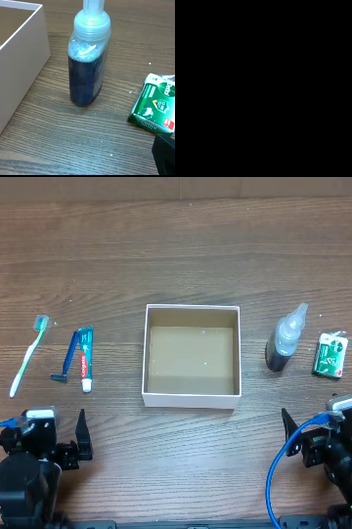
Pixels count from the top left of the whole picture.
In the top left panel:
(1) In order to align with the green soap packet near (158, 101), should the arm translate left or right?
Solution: Hmm, right.
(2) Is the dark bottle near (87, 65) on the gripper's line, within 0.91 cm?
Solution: No.
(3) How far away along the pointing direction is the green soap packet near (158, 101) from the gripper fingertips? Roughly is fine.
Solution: Roughly 12 cm.
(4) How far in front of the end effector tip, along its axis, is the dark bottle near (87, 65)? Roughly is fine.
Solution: Close to 10 cm.
